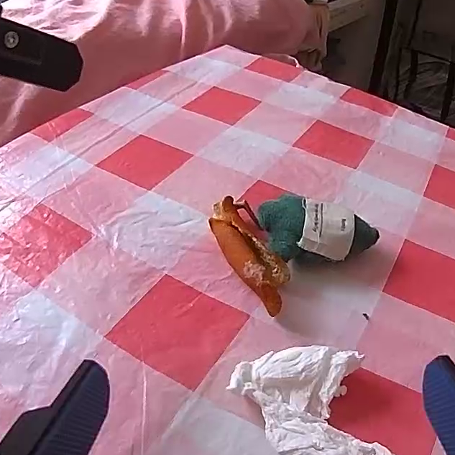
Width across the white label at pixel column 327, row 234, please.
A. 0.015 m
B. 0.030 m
B
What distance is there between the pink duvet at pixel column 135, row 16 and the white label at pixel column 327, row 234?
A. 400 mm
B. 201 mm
A
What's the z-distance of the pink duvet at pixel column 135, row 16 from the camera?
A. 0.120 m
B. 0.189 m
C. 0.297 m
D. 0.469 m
D
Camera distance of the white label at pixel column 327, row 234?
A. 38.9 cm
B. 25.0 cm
B
